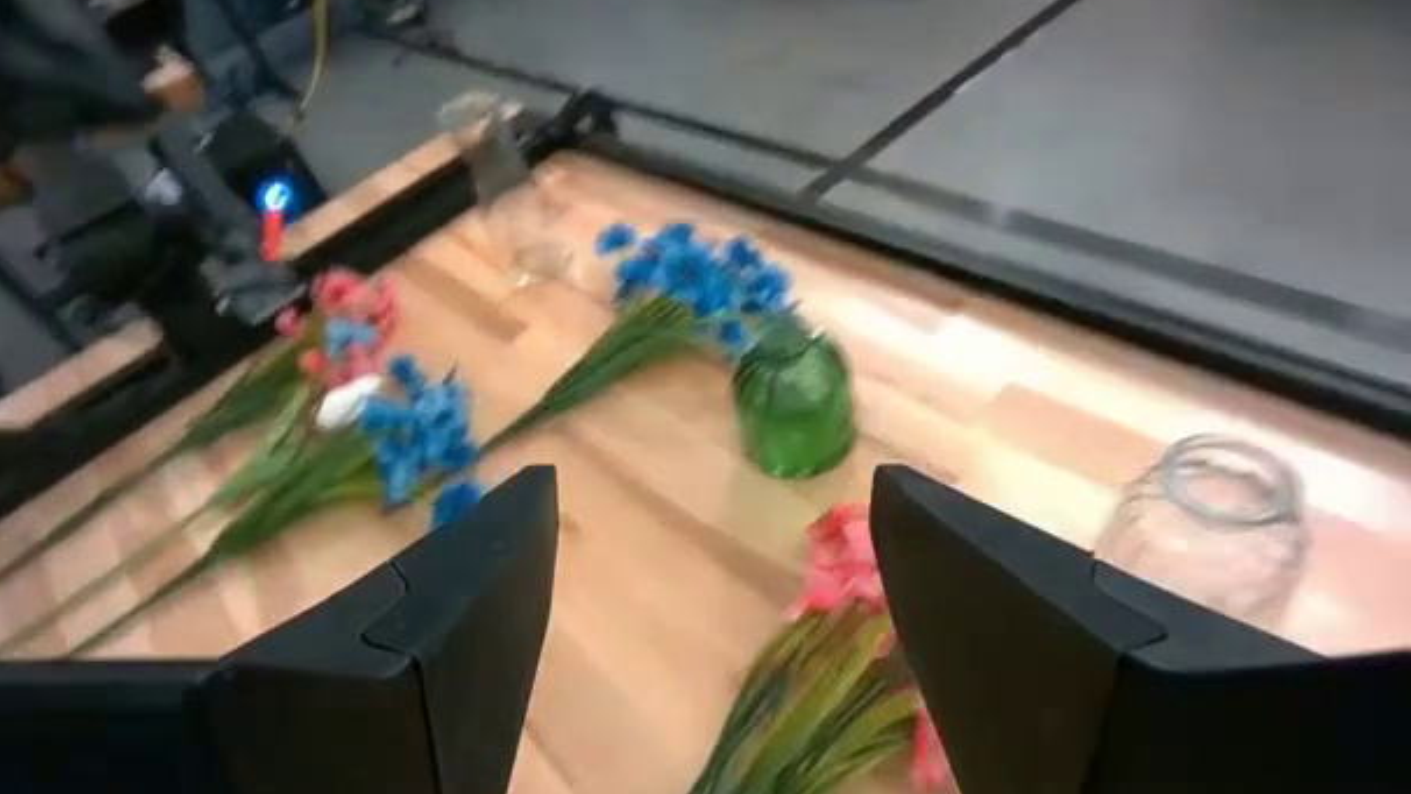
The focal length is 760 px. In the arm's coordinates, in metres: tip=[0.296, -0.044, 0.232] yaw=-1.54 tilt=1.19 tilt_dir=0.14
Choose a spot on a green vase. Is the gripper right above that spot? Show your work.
Green vase: at (792, 383)
Going straight down, the gripper lands: below the image
Gap right in the image: about 0.004 m
Gap up in the image: about 0.207 m
Image right, in the arm's axes = (cos(yaw), sin(yaw)) = (cos(-1.54), sin(-1.54)) = (0.031, -1.000)
Image up, in the arm's axes = (-sin(yaw), cos(yaw)) = (1.000, 0.031)
Move = gap right * image right + gap up * image up = 0.004 * (0.031, -1.000) + 0.207 * (1.000, 0.031) = (0.207, 0.002) m
Target = tip + move = (0.296, -0.044) + (0.207, 0.002) = (0.503, -0.042) m
Length of the move = sqrt(0.207^2 + 0.002^2) = 0.207 m
Lined up (within 0.02 m)? 0.207 >= 0.02, so no
